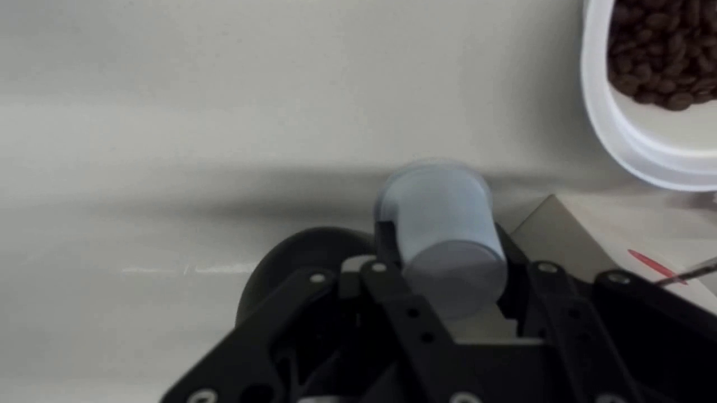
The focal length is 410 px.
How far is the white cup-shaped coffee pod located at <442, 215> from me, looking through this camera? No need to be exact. 15 centimeters
